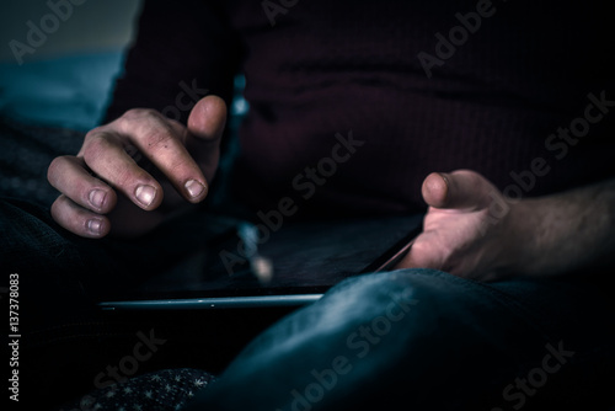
Query: What's the camera's distance to the tablet? A rough figure will do.
Result: Estimated at 38 centimeters.
Query: What's the camera's distance to the surface at (x=470, y=91)? A rough figure will do.
Result: Estimated at 50 centimeters.
Query: What's the camera's distance to the surface at (x=556, y=55)? A rough figure will do.
Result: Estimated at 48 centimeters.
Query: What's the camera's distance to the surface at (x=372, y=181)? A rough figure will do.
Result: Estimated at 55 centimeters.
Query: What's the camera's distance to the surface at (x=0, y=292)? A rough figure will do.
Result: Estimated at 33 centimeters.
